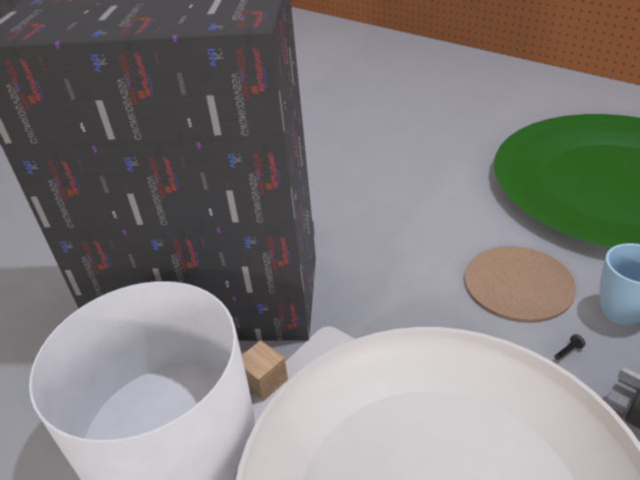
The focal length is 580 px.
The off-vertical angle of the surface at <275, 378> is 0°.
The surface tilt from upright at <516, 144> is 81°.
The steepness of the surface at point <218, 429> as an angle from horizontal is 90°.
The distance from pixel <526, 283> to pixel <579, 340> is 8 centimetres.
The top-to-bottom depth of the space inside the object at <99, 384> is 9 centimetres.
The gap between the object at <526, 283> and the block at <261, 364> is 18 centimetres.
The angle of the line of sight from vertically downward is 51°.
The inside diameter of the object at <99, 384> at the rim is 12 centimetres.
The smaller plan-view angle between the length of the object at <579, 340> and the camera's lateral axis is 36°.
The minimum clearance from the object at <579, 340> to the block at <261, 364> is 21 centimetres.
